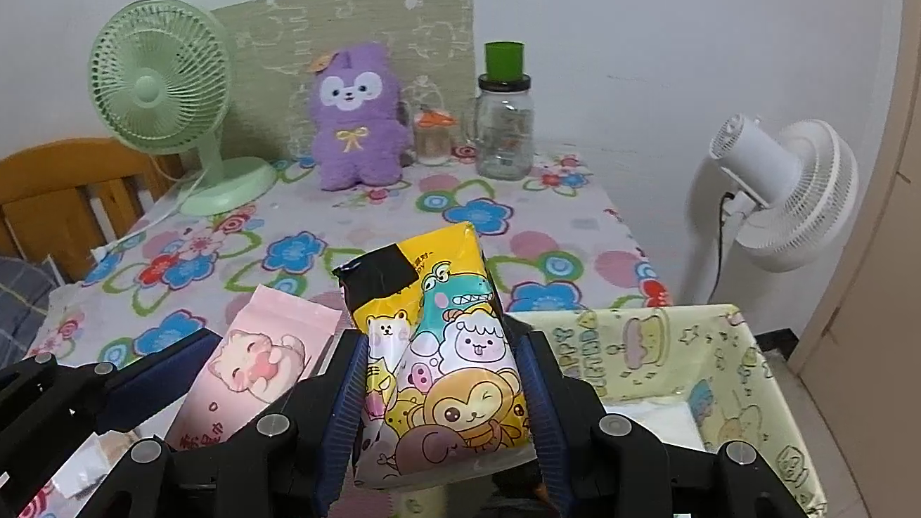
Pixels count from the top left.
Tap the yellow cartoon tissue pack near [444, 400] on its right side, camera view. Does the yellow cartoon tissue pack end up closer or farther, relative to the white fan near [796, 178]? Farther.
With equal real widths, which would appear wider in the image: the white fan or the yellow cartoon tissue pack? The yellow cartoon tissue pack.
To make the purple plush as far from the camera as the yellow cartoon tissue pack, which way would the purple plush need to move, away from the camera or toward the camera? Toward the camera.
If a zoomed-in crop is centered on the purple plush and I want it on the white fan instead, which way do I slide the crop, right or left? Right.
